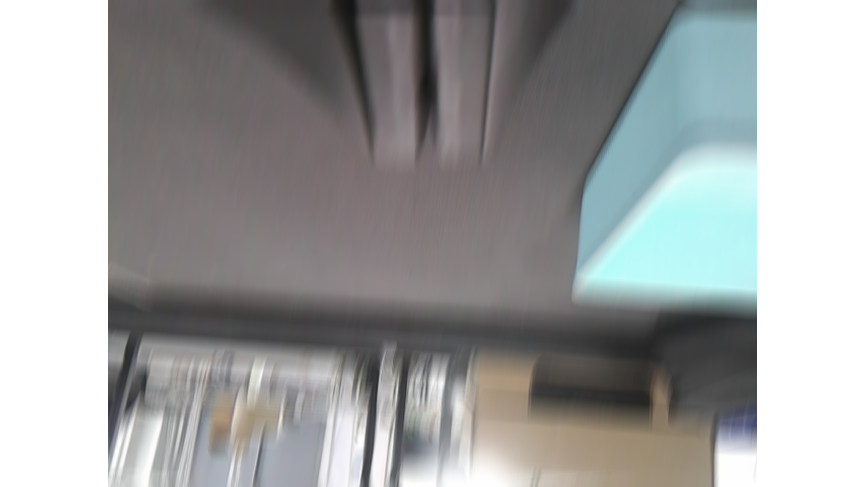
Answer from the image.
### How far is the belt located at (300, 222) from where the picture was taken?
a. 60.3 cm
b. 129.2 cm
a

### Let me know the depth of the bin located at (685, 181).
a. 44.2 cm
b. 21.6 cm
a

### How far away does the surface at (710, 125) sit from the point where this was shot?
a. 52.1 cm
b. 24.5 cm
b

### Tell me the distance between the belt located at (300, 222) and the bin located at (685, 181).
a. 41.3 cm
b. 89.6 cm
a

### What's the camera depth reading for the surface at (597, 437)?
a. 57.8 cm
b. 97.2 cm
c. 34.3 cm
b

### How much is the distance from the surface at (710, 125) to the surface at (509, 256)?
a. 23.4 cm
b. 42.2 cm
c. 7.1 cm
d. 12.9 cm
b

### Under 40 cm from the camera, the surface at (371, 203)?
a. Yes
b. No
b

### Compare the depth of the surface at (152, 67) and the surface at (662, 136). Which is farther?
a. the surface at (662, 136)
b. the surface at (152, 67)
b

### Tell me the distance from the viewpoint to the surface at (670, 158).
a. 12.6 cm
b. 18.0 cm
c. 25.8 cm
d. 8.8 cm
c

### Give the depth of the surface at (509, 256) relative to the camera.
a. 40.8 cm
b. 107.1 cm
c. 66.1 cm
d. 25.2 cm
c

